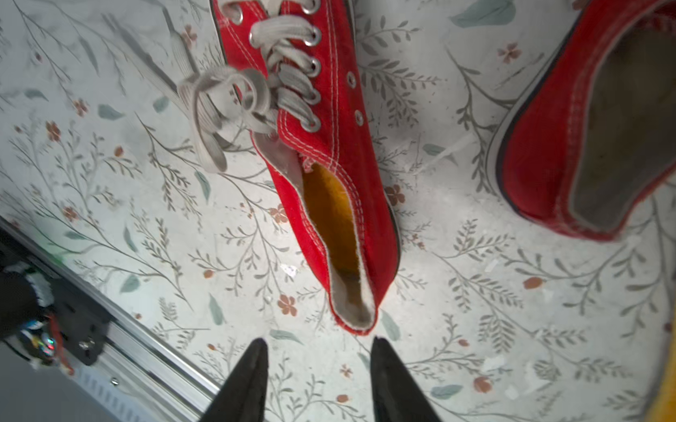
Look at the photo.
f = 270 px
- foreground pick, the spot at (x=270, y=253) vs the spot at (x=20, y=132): The spot at (x=270, y=253)
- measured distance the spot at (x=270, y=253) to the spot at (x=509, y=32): 21.3 cm
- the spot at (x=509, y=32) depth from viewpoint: 16.1 cm
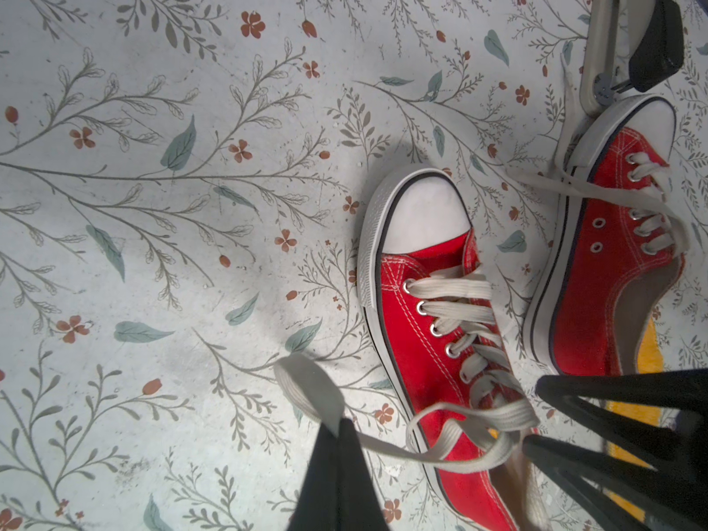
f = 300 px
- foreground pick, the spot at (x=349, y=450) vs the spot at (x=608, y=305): The spot at (x=349, y=450)
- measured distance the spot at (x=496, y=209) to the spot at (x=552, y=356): 12.3 cm
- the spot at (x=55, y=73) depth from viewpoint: 15.6 cm
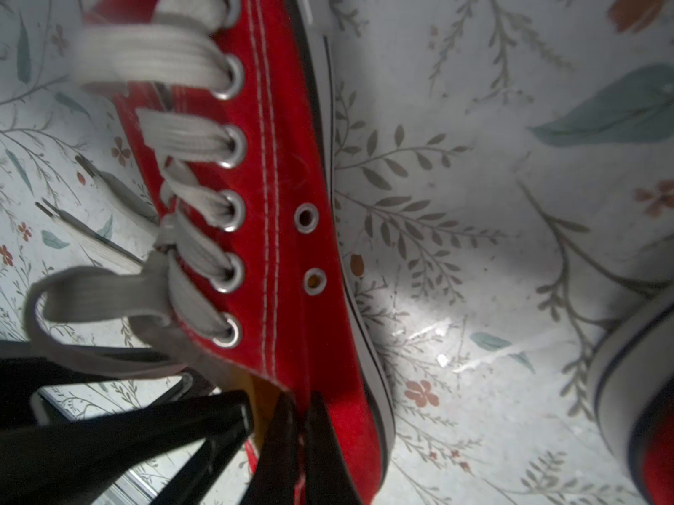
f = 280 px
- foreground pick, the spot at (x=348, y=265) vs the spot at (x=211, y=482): The spot at (x=211, y=482)
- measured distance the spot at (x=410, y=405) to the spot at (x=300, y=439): 7.6 cm
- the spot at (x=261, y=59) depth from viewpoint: 6.6 cm
